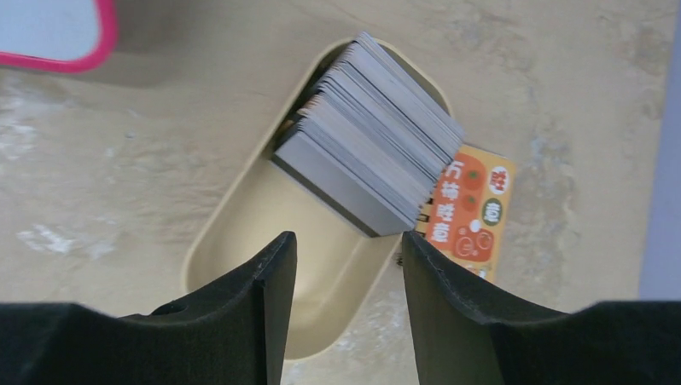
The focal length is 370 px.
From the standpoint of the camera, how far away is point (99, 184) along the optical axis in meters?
0.211

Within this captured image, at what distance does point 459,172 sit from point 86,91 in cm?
23.7

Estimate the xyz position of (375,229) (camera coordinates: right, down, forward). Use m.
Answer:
(0.023, 0.024, 0.235)

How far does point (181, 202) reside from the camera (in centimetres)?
22.5

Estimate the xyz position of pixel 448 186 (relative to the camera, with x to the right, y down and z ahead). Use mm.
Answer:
(78, -5, 266)

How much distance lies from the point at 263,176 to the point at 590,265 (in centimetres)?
30.7

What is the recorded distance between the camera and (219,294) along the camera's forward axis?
0.278ft

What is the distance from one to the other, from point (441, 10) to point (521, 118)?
107 millimetres

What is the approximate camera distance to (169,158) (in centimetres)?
22.1

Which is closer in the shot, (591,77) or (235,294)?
(235,294)

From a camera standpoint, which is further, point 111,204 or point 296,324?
point 296,324

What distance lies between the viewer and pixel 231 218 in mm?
235

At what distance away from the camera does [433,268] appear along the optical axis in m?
0.099

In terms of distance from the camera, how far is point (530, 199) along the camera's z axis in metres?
0.306

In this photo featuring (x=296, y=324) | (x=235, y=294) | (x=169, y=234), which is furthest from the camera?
(x=296, y=324)

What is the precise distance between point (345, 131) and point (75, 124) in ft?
0.486

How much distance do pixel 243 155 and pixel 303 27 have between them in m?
0.091

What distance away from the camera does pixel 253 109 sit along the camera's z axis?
23.4cm

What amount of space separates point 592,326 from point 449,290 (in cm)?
5.0

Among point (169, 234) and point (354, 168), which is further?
point (169, 234)

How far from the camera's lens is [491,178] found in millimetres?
279

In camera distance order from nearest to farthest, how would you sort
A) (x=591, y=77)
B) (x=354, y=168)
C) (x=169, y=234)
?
(x=354, y=168) → (x=169, y=234) → (x=591, y=77)

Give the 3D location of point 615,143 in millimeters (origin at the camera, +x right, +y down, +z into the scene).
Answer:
(254, -45, 332)
